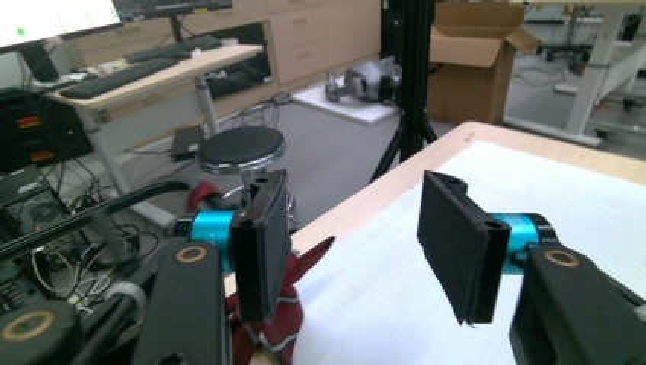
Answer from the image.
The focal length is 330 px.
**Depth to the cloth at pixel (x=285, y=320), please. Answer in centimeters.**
It's about 26.6 cm away.

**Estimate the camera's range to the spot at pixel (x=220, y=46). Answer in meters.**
It's roughly 1.587 m from the lens.

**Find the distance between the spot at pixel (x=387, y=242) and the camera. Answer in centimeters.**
Maybe 39.2 cm.

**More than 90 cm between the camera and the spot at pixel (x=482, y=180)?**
Nope.

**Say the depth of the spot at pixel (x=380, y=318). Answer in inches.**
That's 12.2 in.

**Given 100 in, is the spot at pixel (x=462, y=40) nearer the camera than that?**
Yep.

